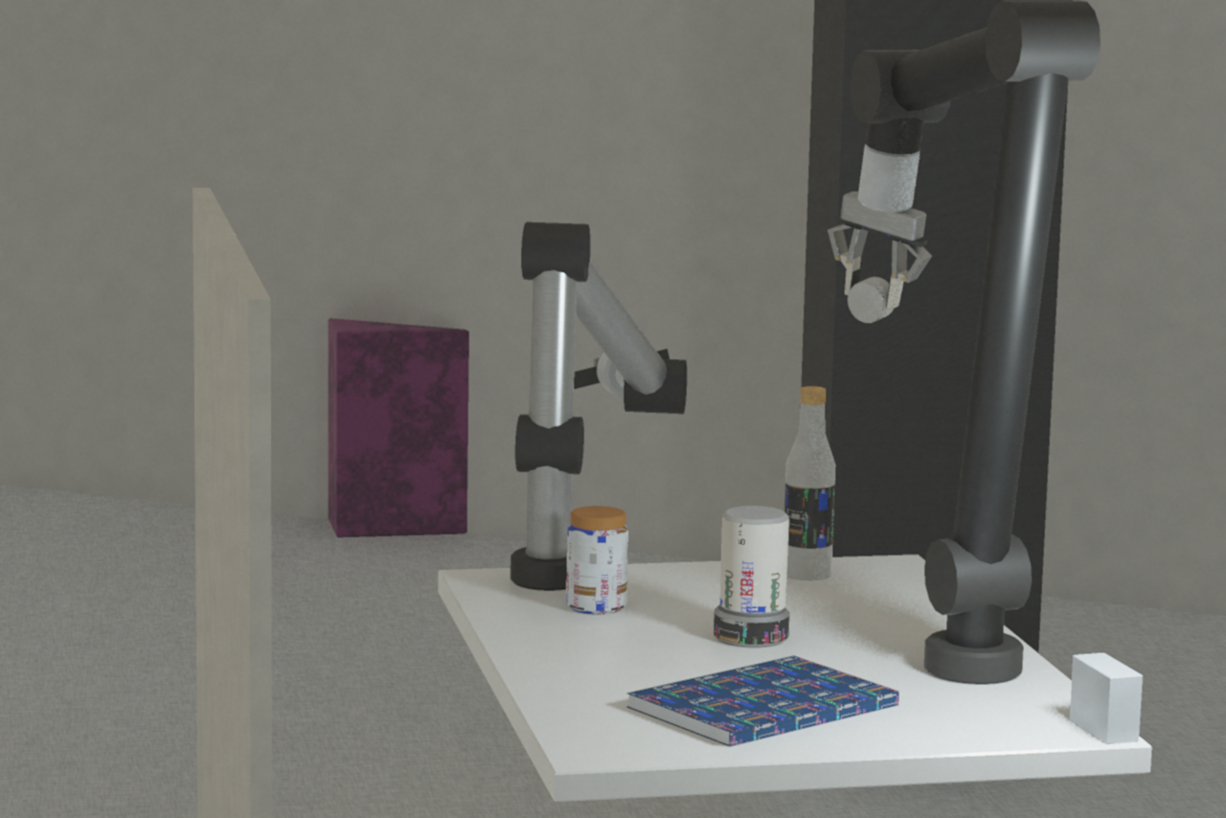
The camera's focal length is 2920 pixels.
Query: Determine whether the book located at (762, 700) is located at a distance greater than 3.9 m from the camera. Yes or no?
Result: no
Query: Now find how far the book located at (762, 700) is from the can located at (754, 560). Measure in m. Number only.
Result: 0.26
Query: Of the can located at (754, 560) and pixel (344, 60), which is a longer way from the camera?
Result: pixel (344, 60)
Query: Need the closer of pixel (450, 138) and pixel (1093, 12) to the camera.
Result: pixel (1093, 12)
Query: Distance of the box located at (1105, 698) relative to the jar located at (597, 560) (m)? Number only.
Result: 0.67
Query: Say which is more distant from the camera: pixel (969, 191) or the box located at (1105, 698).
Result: pixel (969, 191)
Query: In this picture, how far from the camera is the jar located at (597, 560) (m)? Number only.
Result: 3.35
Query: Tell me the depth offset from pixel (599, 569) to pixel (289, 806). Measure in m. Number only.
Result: 1.17
